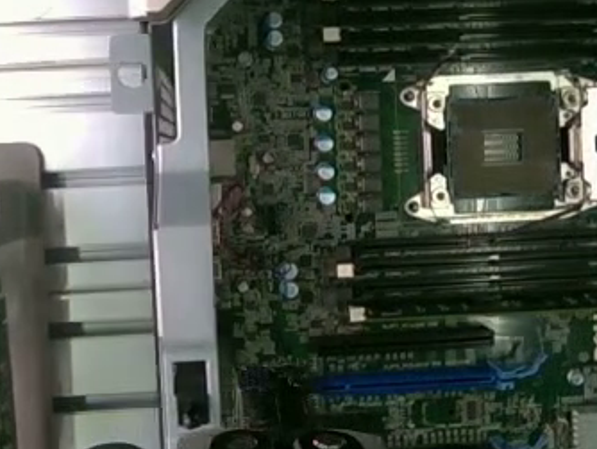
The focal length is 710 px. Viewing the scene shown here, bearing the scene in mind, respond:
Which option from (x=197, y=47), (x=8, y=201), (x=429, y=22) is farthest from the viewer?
(x=429, y=22)

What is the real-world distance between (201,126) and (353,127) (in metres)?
0.15

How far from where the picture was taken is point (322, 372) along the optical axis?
1.203ft

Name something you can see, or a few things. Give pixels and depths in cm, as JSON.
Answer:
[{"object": "open computer case", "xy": [184, 93], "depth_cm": 21.4}, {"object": "motherboard", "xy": [279, 181], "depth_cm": 35.4}]

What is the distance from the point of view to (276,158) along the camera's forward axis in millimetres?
353

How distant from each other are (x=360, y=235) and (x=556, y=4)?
153mm

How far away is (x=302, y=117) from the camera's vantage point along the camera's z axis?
1.153 feet

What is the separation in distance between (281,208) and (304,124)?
0.04 m

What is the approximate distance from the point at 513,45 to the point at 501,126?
0.04 meters

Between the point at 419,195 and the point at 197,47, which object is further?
the point at 419,195

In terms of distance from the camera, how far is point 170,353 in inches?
8.11

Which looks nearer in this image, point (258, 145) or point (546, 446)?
point (258, 145)

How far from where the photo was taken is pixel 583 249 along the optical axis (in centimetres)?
37.3

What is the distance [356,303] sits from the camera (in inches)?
14.06

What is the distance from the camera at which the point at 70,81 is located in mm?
357

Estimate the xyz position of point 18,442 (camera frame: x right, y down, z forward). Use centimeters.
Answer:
(-14.7, 11.5, 36.7)

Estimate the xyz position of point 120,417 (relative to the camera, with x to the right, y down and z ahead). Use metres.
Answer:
(-0.095, 0.103, 0.377)

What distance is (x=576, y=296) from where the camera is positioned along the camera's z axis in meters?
0.37
